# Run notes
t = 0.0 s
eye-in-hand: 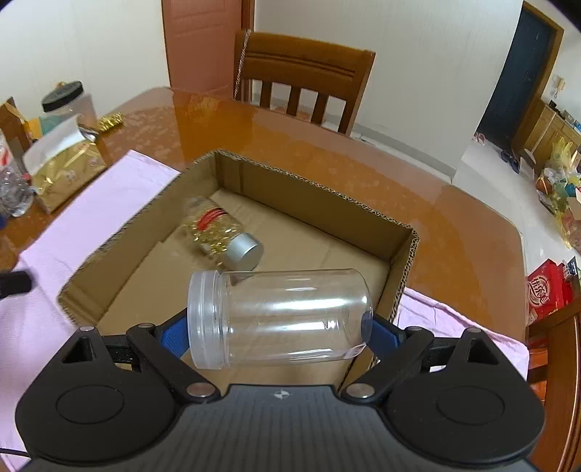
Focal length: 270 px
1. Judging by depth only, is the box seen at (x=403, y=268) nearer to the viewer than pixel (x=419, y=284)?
Yes.
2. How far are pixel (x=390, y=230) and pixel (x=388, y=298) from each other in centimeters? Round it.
7 cm.
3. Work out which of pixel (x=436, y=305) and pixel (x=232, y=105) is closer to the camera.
Pixel (x=436, y=305).
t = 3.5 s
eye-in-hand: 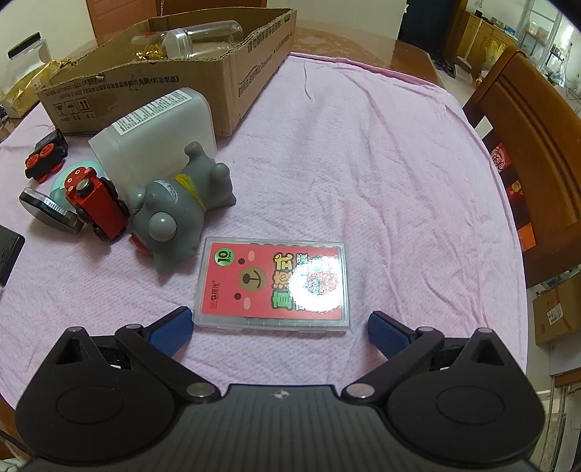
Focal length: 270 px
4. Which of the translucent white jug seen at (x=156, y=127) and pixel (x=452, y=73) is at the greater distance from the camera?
Pixel (x=452, y=73).
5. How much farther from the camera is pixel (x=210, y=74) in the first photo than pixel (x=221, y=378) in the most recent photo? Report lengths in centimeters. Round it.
146 cm.
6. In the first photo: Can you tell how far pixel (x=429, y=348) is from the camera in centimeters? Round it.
8 cm.
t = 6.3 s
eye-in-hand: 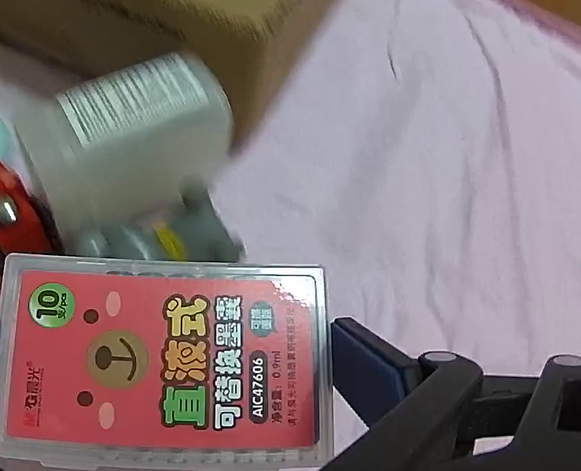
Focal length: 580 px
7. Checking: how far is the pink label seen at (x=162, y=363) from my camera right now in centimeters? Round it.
13 cm.
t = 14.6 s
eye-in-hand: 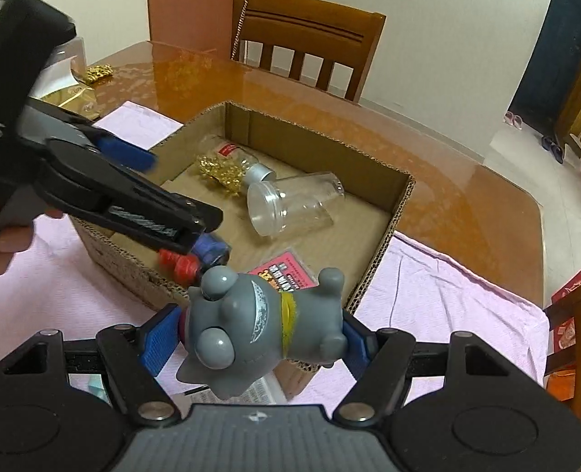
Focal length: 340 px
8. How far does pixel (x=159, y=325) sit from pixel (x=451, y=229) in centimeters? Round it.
41 cm.
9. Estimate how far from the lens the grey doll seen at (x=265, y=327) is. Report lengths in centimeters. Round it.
11 cm.
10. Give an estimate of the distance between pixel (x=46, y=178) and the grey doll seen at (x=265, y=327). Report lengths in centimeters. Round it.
10 cm.
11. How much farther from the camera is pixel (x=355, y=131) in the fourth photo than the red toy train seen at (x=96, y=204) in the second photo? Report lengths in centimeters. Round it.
39 cm.
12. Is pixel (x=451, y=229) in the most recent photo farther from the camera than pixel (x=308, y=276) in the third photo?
Yes.
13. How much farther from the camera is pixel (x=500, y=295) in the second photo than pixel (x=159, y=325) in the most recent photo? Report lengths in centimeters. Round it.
4 cm.
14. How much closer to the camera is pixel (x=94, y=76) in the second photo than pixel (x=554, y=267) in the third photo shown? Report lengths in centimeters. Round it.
13 cm.
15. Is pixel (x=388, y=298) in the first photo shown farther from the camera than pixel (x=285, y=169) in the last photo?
No.
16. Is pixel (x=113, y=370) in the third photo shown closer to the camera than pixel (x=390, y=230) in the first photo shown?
Yes.
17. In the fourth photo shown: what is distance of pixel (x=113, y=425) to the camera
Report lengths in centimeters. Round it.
5 cm.
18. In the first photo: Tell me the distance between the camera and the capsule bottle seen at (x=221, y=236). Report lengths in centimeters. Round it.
26 cm.
